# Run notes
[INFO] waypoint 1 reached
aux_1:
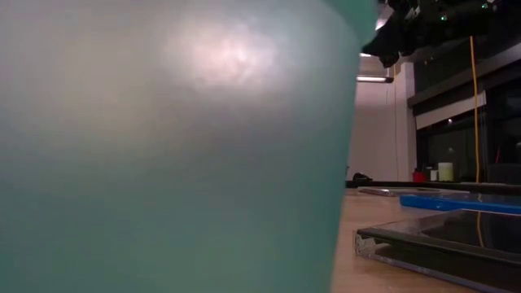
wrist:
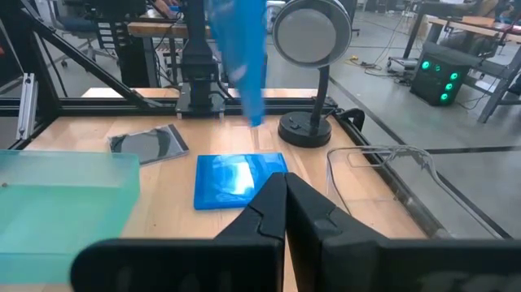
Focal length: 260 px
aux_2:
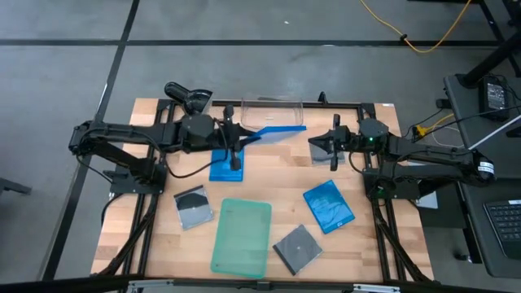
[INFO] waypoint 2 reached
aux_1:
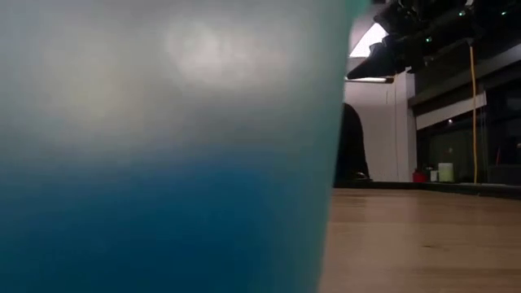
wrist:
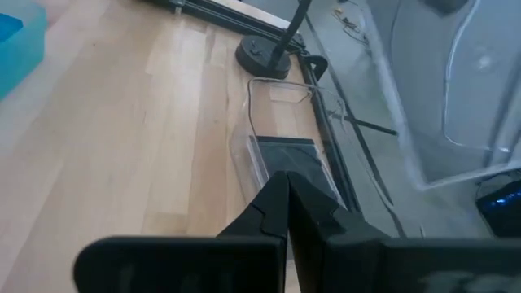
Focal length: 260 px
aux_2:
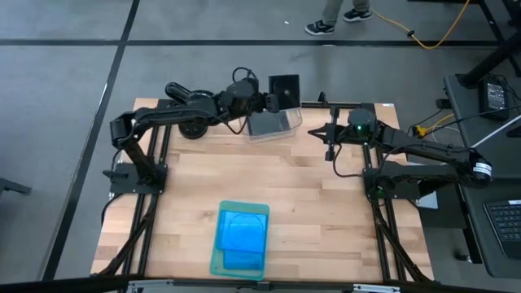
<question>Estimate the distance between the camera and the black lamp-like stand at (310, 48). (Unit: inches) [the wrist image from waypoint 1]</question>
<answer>about 17.3 inches</answer>
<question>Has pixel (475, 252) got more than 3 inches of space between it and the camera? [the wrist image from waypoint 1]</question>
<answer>no</answer>
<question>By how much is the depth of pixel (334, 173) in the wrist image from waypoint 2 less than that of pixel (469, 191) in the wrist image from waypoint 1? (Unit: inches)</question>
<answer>56.3 inches</answer>
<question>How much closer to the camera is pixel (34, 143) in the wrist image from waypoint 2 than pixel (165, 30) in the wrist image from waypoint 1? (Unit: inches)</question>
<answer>57.1 inches</answer>
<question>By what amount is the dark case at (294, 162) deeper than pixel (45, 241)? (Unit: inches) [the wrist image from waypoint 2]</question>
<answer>about 7.4 inches</answer>
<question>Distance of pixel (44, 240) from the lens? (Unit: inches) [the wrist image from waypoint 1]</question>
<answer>about 14.1 inches</answer>
